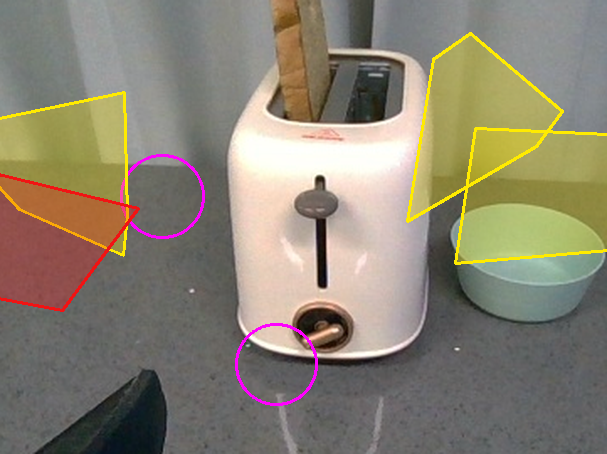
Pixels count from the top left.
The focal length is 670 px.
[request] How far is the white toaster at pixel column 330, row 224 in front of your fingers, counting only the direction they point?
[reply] Roughly 0.275 m.
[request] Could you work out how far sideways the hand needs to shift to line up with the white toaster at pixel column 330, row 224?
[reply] Probably 0.029 m left.
